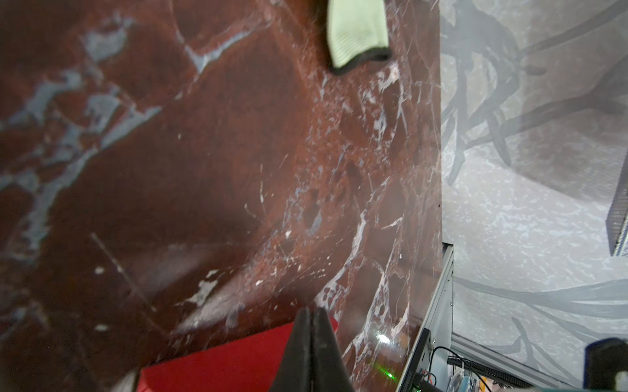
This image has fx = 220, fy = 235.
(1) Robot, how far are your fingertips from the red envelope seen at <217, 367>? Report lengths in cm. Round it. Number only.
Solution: 4
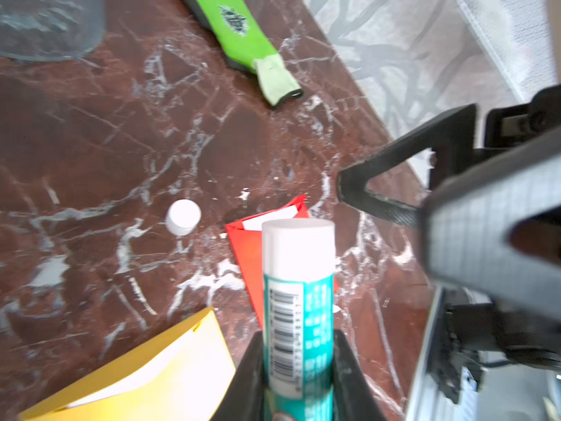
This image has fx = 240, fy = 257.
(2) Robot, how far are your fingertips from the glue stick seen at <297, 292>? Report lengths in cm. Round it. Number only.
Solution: 4
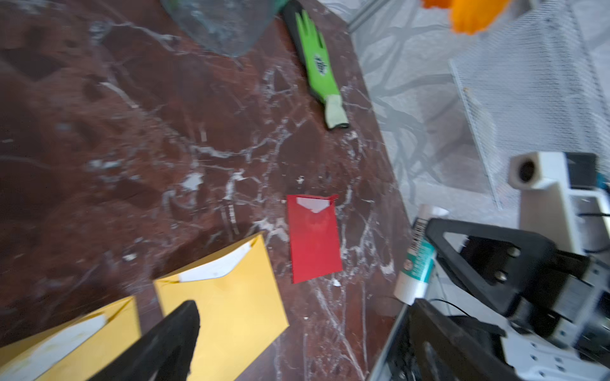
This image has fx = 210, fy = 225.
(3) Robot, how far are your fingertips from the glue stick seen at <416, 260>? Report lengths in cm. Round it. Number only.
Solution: 14
